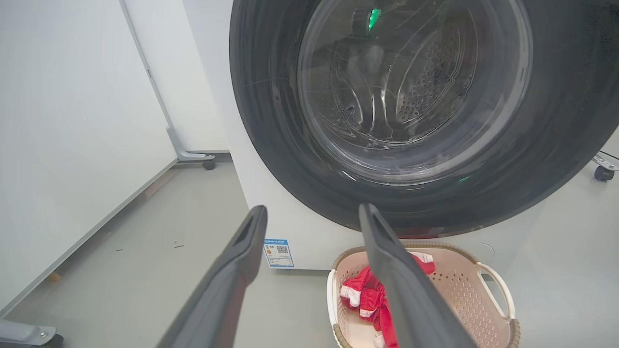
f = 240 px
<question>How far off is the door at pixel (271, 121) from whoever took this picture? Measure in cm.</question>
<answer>36.4 centimetres</answer>
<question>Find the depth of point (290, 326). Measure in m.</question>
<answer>0.470 metres</answer>
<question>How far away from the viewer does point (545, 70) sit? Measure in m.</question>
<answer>0.280 metres</answer>
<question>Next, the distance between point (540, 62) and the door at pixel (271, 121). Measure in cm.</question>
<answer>36.3 centimetres</answer>
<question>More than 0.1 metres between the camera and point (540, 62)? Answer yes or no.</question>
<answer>yes</answer>
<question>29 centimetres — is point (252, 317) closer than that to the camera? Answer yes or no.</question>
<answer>no</answer>
